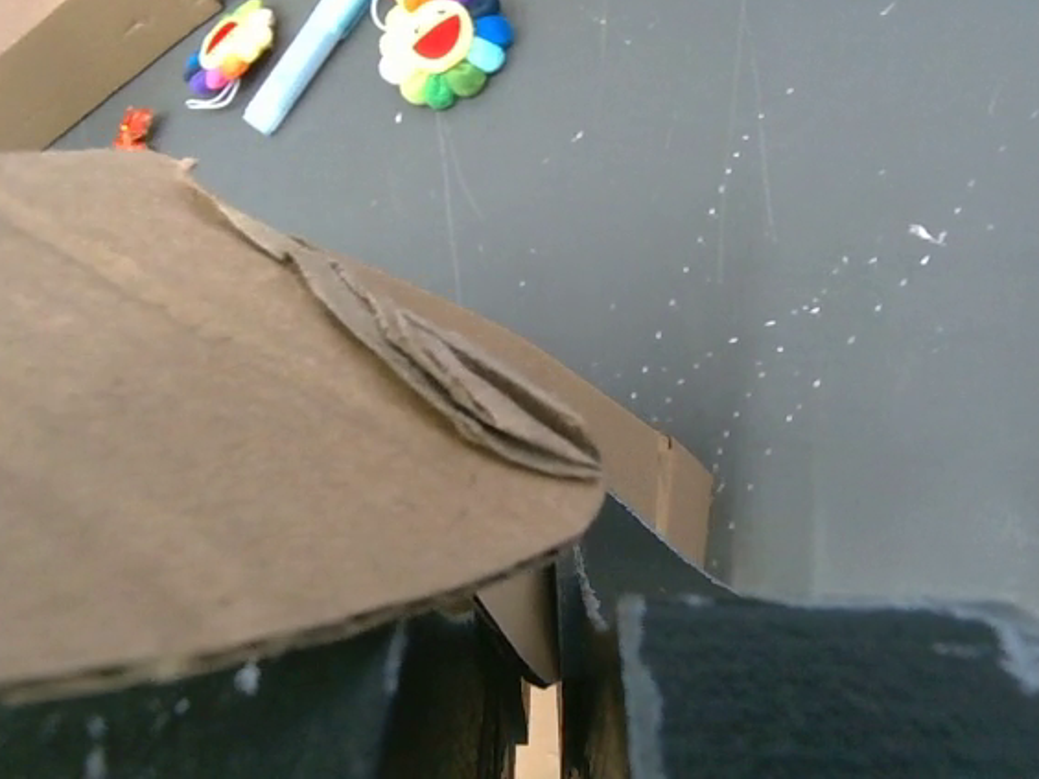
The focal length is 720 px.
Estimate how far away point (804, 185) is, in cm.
29.7
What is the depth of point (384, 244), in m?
0.375
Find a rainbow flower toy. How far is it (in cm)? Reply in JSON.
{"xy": [444, 41], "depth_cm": 37.3}
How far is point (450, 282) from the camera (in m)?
0.350
